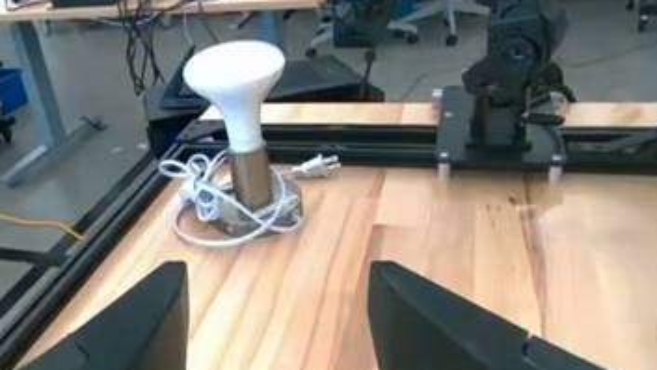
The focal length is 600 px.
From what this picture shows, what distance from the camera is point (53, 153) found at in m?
2.820

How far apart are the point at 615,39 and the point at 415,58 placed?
109.4cm

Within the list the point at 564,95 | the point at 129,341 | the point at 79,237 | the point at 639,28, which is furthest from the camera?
the point at 639,28

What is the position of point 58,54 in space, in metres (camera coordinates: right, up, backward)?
(-2.043, 0.992, -4.308)

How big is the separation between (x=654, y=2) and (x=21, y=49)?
3597 mm

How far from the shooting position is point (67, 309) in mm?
505

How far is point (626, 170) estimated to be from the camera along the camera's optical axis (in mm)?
656

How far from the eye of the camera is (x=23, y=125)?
319.7 centimetres

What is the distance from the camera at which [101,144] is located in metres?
2.946

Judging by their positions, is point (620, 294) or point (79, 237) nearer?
point (620, 294)

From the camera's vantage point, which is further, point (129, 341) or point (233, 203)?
point (233, 203)

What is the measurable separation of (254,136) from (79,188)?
2.220 metres

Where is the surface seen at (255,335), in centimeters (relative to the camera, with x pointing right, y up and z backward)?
(-5.8, -11.9, -47.1)

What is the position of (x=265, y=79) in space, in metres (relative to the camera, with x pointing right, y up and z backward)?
(-0.058, 0.094, -0.534)

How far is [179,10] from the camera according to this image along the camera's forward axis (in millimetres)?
1873

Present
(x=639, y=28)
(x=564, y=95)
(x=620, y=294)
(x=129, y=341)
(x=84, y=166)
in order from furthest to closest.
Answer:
(x=639, y=28) → (x=84, y=166) → (x=564, y=95) → (x=620, y=294) → (x=129, y=341)

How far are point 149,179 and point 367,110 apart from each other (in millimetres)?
317

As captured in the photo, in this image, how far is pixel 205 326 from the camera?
0.481 meters

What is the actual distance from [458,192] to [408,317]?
1.855ft

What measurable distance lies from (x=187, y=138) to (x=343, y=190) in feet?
0.714

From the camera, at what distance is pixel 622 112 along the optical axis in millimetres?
794

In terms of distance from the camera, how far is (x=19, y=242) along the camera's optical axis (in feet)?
7.161

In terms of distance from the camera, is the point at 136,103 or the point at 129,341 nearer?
the point at 129,341
